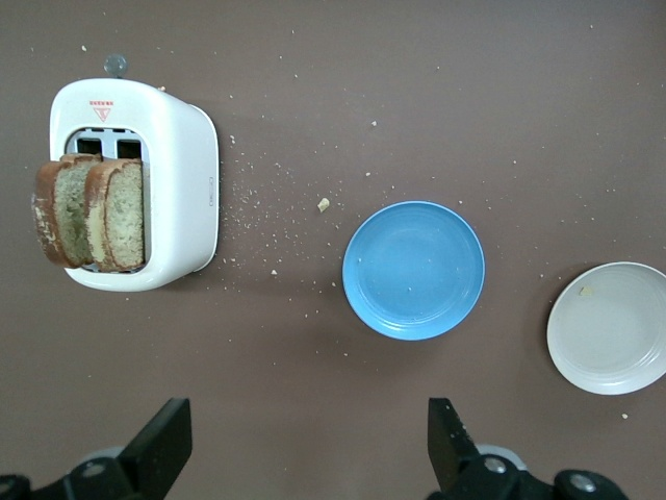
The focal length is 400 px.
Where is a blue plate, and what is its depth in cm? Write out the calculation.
Location: (412, 266)
Opposite edges: (363, 321), (463, 220)
Span in pixels = √((463 - 363)² + (321 - 220)²) = 142 px
Actual span ≈ 19.7 cm
Distance = focal length · actual span / span in pixels = 400 · 19.7 / 142 = 55.5 cm
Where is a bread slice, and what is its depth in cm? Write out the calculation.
Location: (114, 182)
Opposite edges: (112, 161), (115, 271)
Span in pixels = √((115 - 112)² + (271 - 161)²) = 110 px
Actual span ≈ 10.5 cm
Distance = focal length · actual span / span in pixels = 400 · 10.5 / 110 = 38.2 cm
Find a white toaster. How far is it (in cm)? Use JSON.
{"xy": [111, 117], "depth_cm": 40.5}
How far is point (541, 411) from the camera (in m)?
0.616
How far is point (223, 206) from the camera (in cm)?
57.8
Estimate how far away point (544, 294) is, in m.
0.587
